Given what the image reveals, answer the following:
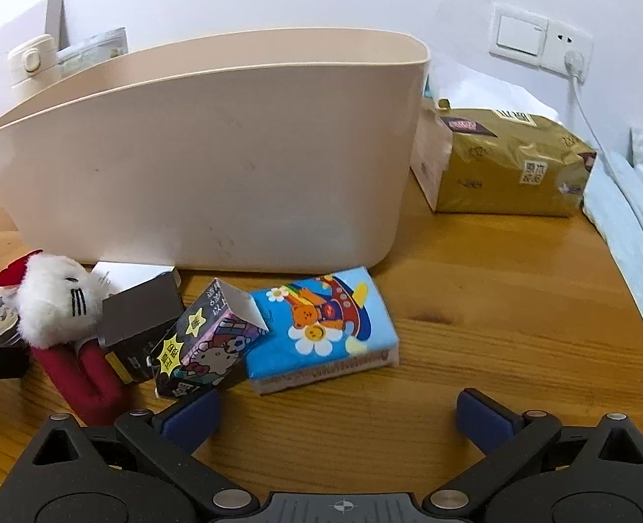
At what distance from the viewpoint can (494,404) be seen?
4.09 inches

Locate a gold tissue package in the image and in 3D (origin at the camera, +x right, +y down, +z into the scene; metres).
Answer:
[509,162], at (0.127, -0.072, 0.224)

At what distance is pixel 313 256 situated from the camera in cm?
18.7

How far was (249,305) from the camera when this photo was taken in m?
0.147

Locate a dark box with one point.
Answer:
(142, 324)

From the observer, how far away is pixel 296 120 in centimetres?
13.5

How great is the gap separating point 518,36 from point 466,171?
404 mm

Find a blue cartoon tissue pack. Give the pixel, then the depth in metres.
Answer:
(326, 327), 0.153 metres

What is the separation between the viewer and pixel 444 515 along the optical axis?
4.8 cm

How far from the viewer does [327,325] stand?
0.154 m

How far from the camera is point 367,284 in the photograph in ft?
0.558

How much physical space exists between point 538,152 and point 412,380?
7.34 inches

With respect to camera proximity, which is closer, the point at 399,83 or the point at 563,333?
the point at 399,83

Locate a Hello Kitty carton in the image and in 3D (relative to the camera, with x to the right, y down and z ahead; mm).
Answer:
(209,345), at (-42, 30, 129)

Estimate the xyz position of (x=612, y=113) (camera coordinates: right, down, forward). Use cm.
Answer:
(49.4, -28.1, 45.4)

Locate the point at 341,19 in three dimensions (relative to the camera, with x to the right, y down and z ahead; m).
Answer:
(0.024, -0.376, 0.481)

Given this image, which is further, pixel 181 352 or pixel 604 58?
pixel 604 58

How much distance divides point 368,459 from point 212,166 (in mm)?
137

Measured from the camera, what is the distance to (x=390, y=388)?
15.5 centimetres

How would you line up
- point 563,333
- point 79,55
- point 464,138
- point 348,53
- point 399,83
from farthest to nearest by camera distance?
1. point 79,55
2. point 348,53
3. point 464,138
4. point 563,333
5. point 399,83

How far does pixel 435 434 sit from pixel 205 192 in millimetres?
146
